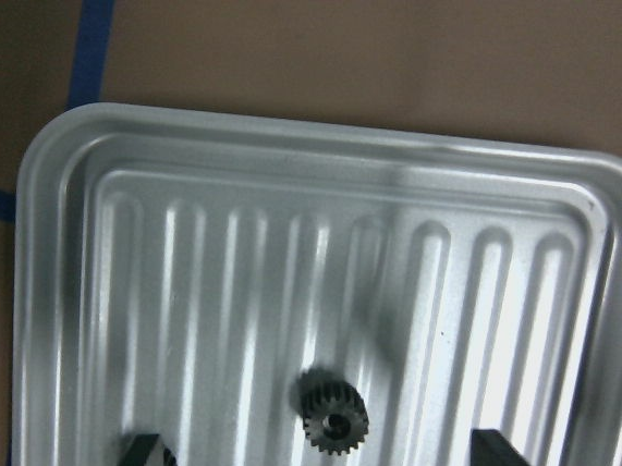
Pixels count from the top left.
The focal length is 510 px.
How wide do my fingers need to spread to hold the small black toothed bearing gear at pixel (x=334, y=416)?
About 0.8 in.
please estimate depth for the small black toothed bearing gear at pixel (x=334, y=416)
That's 6.7 in.
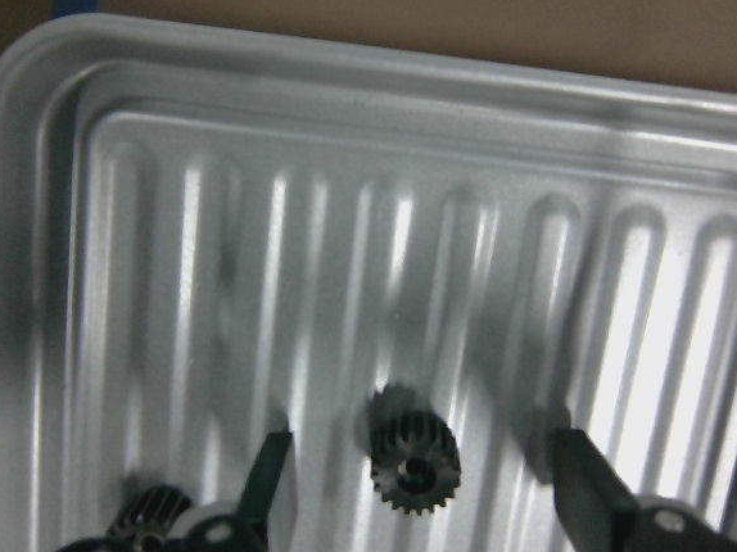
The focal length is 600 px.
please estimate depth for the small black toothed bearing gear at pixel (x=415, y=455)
That's 5.6 in.
